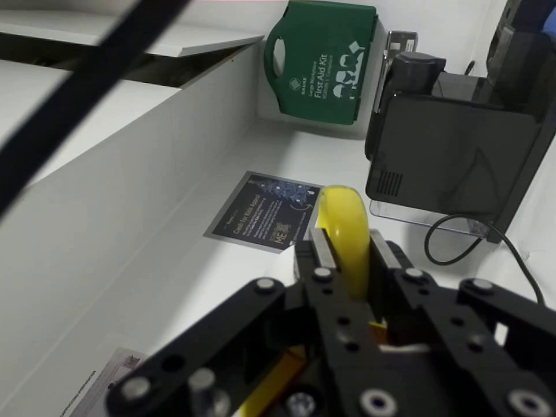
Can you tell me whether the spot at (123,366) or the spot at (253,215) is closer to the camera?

spot at (123,366)

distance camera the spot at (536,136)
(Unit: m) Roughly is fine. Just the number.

0.58

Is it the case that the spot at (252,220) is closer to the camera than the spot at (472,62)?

yes

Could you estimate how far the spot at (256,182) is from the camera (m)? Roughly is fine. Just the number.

1.07

